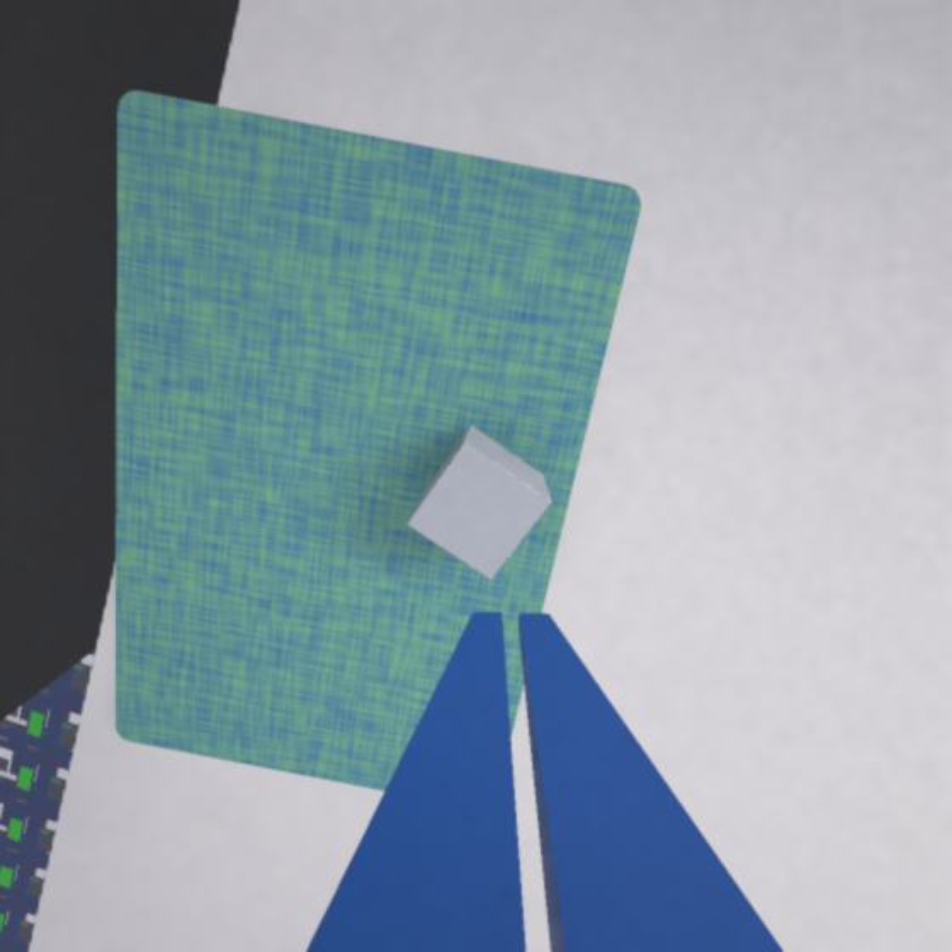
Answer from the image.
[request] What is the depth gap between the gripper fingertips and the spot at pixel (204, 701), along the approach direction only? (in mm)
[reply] 218 mm
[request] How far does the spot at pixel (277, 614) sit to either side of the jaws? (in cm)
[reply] left by 14.6 cm
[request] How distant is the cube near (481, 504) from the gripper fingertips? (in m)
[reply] 0.168 m
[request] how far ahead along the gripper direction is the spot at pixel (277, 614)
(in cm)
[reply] 21.9 cm
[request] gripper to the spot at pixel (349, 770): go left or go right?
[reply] left
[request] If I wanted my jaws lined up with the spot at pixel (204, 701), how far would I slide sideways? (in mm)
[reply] left by 207 mm
